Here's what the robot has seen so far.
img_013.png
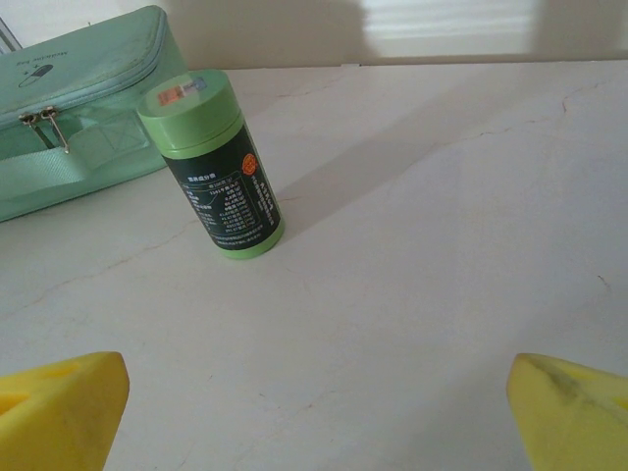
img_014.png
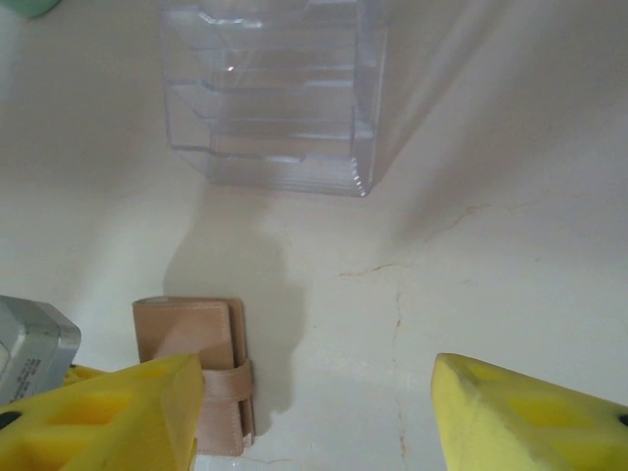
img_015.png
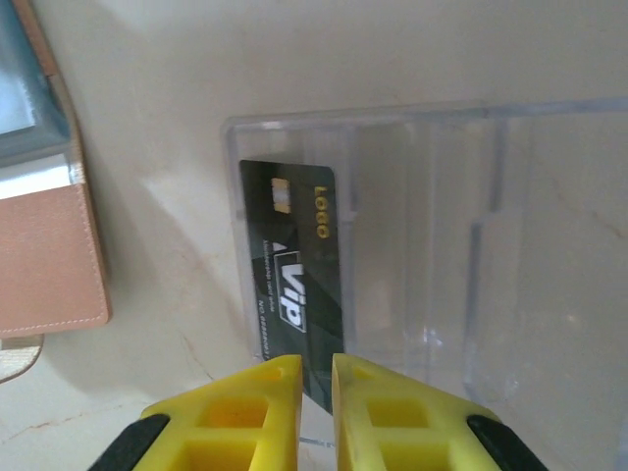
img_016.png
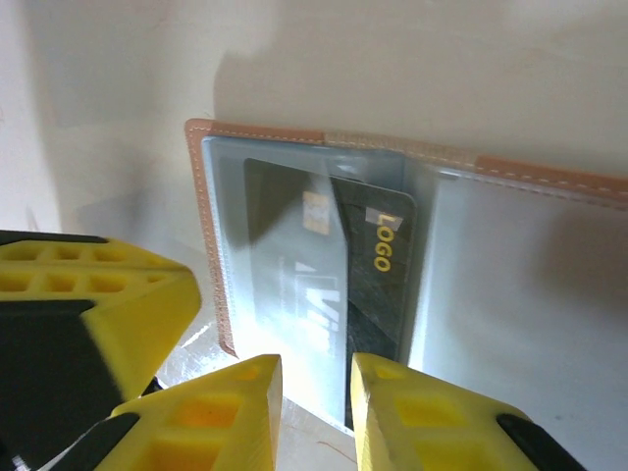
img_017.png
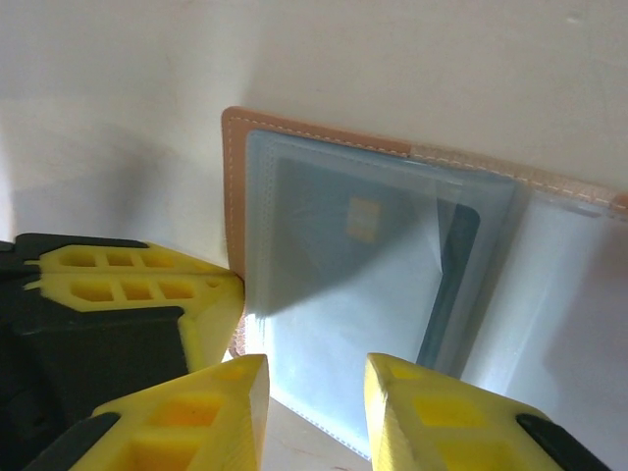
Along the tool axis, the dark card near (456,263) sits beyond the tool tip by 0.3 in.
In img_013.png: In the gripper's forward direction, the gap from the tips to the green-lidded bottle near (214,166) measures 5.1 in.
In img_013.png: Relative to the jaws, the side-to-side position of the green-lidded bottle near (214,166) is 2.1 in to the left.
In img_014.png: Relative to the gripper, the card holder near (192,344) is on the left.
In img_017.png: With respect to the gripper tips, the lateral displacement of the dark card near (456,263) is 1.3 in to the right.
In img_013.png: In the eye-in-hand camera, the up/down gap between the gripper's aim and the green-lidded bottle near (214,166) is 0.5 in up.
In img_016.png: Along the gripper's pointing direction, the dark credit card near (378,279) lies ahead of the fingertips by 0.8 in.
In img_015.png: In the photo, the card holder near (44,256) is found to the left of the gripper.
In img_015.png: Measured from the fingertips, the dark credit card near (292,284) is 1.4 in away.
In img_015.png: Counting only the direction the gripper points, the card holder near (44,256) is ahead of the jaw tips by 2.7 in.
